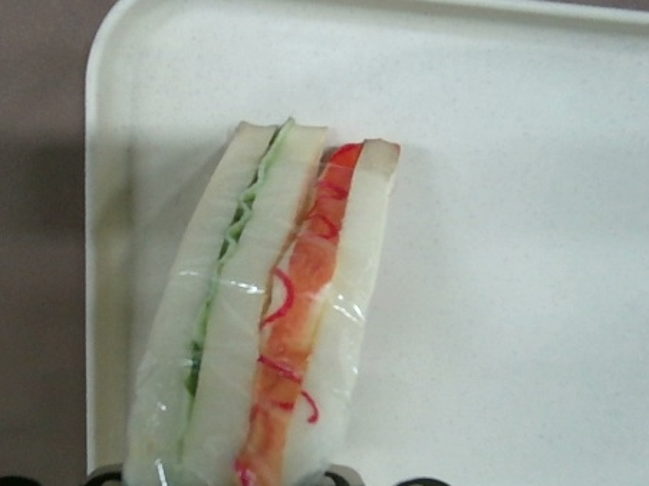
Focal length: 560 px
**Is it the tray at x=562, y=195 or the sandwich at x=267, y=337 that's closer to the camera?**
The sandwich is in front.

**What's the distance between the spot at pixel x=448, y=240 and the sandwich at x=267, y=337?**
My estimate is 97 mm.

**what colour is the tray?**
The tray is white.

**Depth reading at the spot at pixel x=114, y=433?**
Somewhere near 187 mm.

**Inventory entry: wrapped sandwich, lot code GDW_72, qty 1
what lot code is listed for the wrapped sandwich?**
The listed lot code is GDW_72.

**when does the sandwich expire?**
Can't tell from the photo.

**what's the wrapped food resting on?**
The wrapped sandwich is on the tray.

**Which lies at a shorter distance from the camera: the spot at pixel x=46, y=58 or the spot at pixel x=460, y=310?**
I'd say the spot at pixel x=46, y=58.

